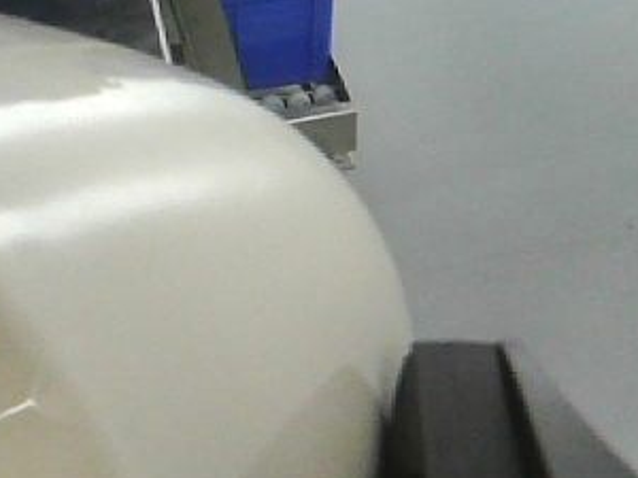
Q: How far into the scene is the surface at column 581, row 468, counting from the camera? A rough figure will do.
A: 0.1 meters
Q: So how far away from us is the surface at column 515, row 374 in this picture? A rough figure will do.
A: 0.1 meters
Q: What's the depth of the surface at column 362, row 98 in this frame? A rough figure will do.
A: 1.6 meters
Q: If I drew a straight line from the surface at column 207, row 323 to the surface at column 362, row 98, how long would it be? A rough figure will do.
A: 1.5 meters
